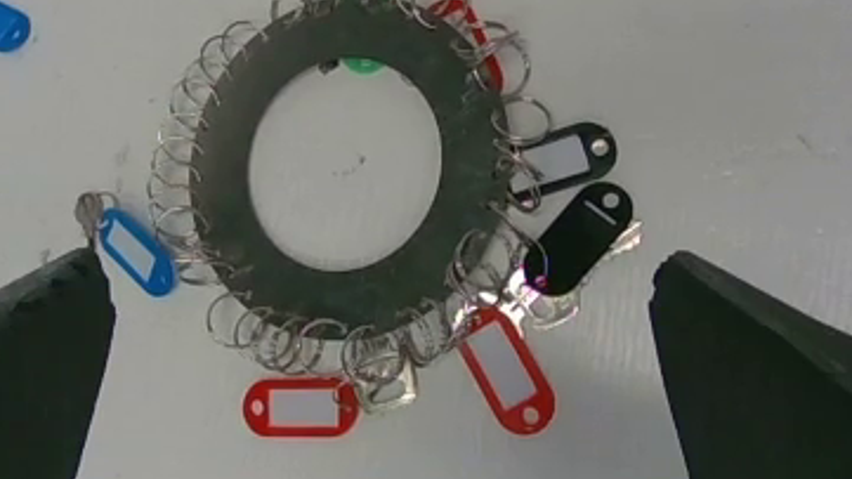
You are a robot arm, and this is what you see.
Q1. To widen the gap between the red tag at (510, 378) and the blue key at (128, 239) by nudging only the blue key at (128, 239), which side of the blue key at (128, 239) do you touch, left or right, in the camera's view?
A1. right

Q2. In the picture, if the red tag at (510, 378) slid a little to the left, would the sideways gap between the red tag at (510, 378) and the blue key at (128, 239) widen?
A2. no

